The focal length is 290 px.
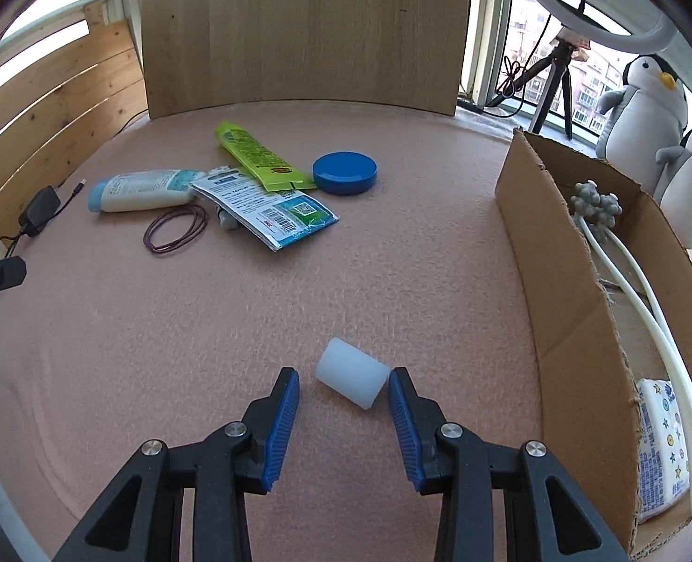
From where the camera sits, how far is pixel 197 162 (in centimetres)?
25.5

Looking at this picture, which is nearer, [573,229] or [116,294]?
[573,229]

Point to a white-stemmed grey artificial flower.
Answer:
[609,205]

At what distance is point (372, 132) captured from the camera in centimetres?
27.9

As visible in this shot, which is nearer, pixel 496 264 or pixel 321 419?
pixel 321 419

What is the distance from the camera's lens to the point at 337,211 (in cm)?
19.5

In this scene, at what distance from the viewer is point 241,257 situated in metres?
0.170

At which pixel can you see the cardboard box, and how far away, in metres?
[570, 295], 0.101 metres

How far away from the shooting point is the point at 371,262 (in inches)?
6.55

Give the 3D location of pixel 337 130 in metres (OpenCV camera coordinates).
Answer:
(-0.009, -0.164, 0.283)

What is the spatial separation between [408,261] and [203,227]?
0.143 metres

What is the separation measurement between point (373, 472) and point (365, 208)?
161 millimetres

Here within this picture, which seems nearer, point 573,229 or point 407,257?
point 573,229

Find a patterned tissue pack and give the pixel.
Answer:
[663, 449]

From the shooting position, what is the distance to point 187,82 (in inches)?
13.97

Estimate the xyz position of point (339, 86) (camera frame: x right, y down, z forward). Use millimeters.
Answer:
(-7, -276, 340)

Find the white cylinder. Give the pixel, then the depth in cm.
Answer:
(351, 380), 11.4 cm

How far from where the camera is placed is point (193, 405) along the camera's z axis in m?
0.114

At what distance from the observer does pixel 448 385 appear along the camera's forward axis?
0.122m

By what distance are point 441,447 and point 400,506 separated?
0.157 feet

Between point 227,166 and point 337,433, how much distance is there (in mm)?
226
